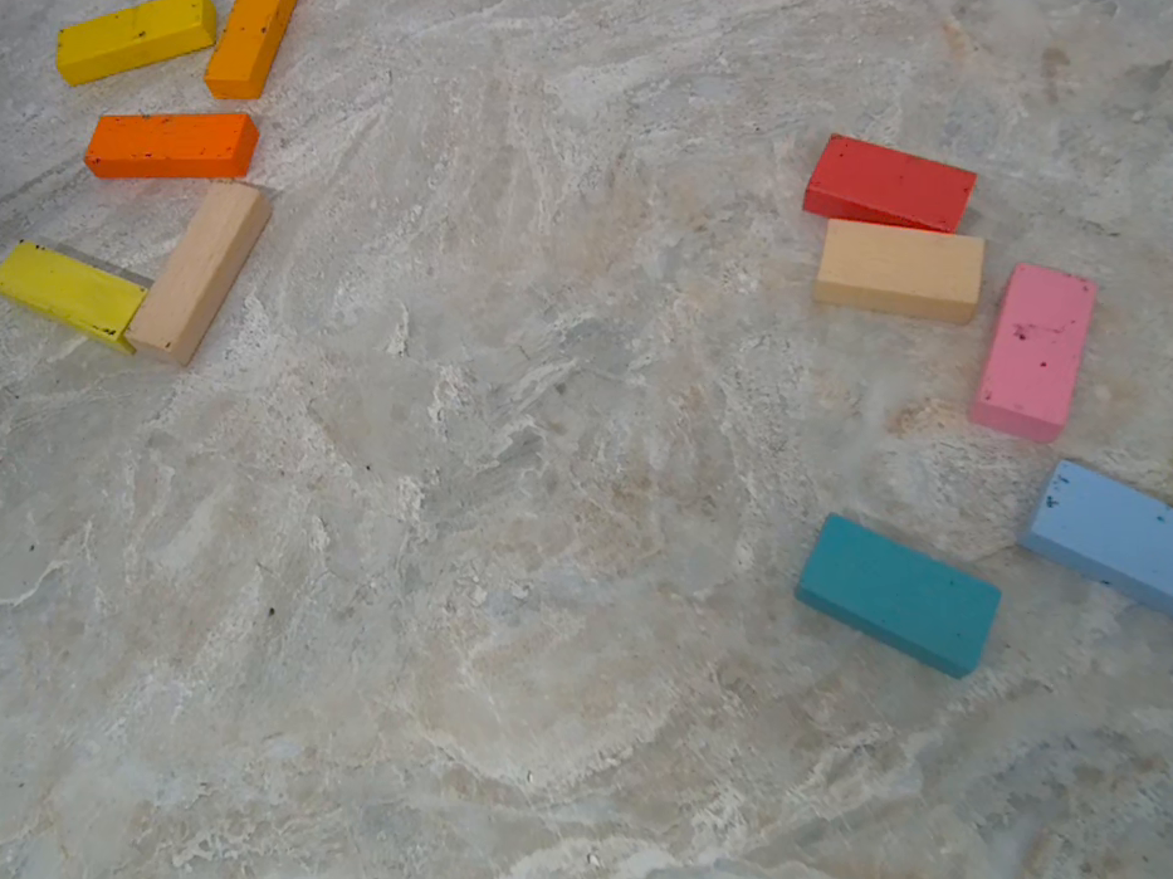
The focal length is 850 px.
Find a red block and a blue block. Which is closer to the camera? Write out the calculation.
Red block: at (884, 186), depth: about 35.3 cm
Blue block: at (875, 584), depth: about 29.3 cm
Depths: 29.3 < 35.3
Closer: blue block
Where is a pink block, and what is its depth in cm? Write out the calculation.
Position in the image: (1044, 317)
Edge pixels: (1014, 435), (1060, 271)
Span in the image = sqrt((1060 - 1014)^2 + (435 - 271)^2) = 170 px
Real span: about 6.5 cm
Depth = focal length * real span / span in the image = 850 * 6.5 / 170 = 32.5 cm
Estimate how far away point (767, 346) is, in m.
0.349
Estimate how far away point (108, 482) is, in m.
0.380
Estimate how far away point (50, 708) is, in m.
0.343
